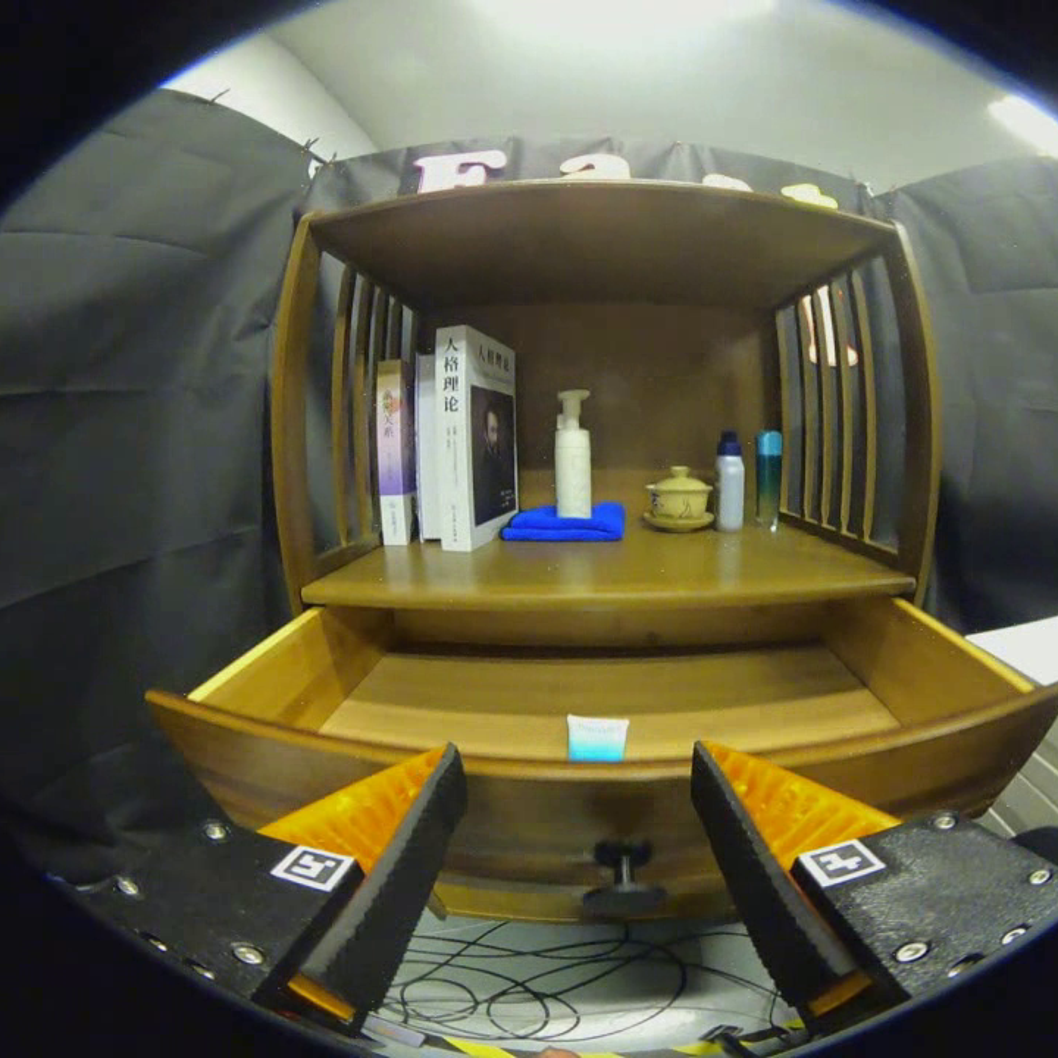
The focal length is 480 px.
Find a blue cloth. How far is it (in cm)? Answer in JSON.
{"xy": [537, 523], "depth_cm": 55.2}
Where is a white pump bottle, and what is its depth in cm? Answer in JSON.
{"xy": [569, 438], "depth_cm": 56.9}
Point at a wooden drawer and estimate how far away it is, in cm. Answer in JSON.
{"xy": [876, 703], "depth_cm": 35.3}
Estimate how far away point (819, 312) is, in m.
0.475
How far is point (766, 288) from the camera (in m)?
0.513
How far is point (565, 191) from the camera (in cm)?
29.2
